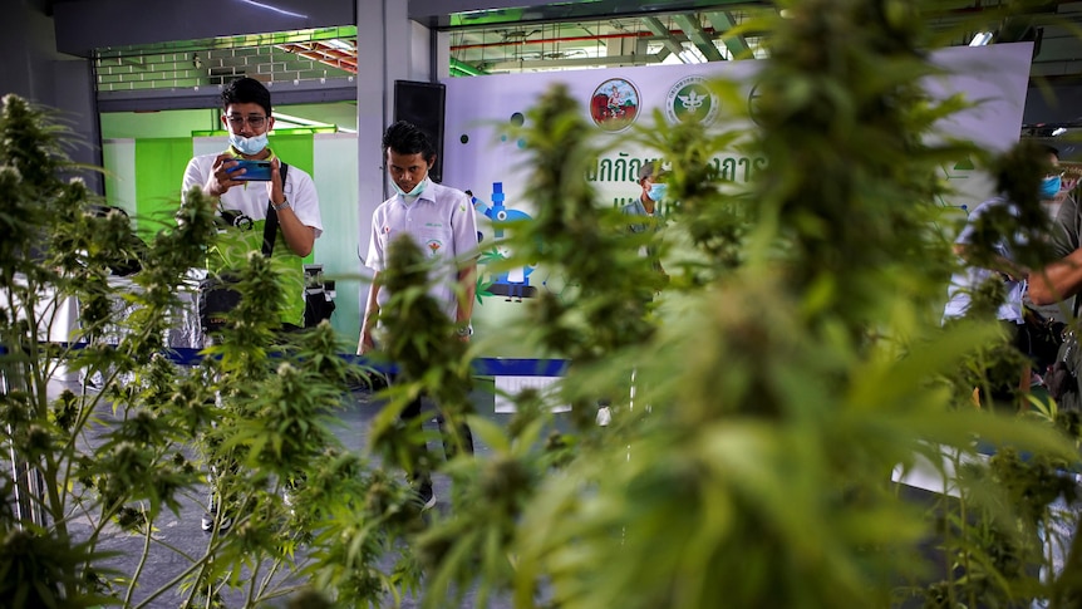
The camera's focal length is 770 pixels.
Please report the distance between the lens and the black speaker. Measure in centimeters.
Estimated at 429.2 centimeters.
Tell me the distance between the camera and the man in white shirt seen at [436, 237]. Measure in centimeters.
298.5 centimeters.
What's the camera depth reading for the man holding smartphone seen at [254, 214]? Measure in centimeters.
That's 282.3 centimeters.
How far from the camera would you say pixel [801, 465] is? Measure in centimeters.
I'd say 85.1 centimeters.
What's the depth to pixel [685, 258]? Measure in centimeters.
That's 119.4 centimeters.
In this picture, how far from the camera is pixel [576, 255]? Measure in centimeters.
About 106.8 centimeters.
